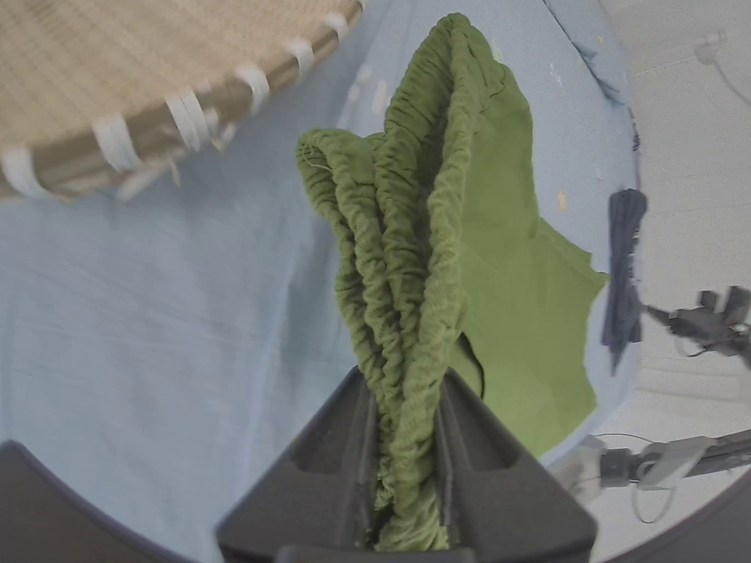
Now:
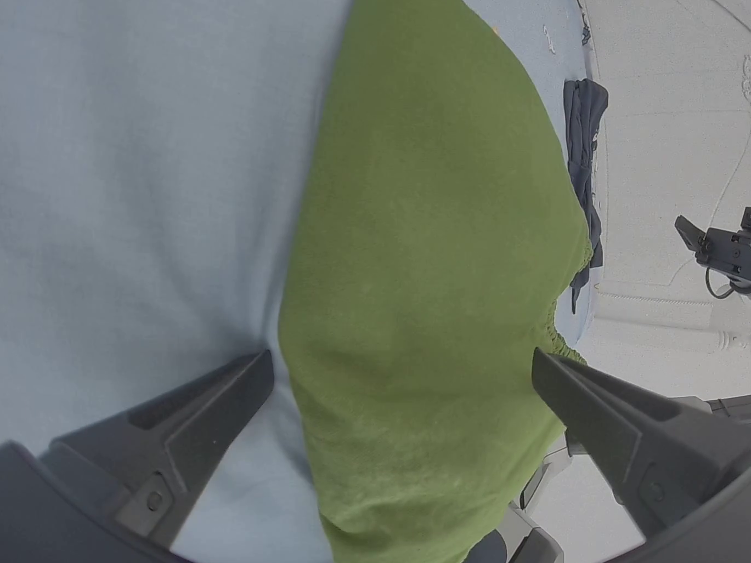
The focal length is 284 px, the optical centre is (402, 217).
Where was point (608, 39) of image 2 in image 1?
[655, 143]
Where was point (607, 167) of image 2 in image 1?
[652, 257]
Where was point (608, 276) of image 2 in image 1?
[649, 352]
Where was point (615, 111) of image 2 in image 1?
[660, 207]
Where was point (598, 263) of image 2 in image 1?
[637, 338]
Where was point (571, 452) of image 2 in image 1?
[603, 482]
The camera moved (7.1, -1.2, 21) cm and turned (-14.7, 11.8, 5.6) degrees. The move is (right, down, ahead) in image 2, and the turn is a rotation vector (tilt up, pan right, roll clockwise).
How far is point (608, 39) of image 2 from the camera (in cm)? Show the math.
In image 1: (655, 143)
Lens distortion: too large to triangulate
Depth by eye: about 72.6 cm
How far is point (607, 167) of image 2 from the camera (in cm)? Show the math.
In image 1: (652, 257)
Lens distortion: too large to triangulate
Depth by eye: about 73.7 cm
